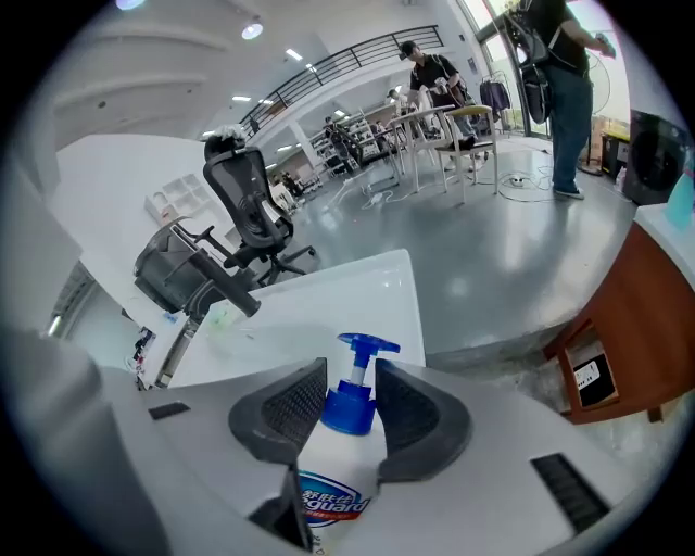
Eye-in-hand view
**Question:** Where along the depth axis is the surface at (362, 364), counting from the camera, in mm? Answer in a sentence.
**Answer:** The depth of the surface at (362, 364) is 94 mm.

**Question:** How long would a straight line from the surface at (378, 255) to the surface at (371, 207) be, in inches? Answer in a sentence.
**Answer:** The 3D distance between the surface at (378, 255) and the surface at (371, 207) comes to 65.6 in.

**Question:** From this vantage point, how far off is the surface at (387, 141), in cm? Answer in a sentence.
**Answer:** In camera coordinates, the surface at (387, 141) has a depth of 155.6 cm.

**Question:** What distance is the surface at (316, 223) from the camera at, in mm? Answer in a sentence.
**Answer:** From the viewpoint of this photo, the surface at (316, 223) is 2229 mm away.

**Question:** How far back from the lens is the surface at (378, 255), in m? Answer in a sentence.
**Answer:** Along the camera's viewing axis, the surface at (378, 255) is 0.273 m out.

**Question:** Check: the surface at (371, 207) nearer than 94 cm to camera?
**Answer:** no

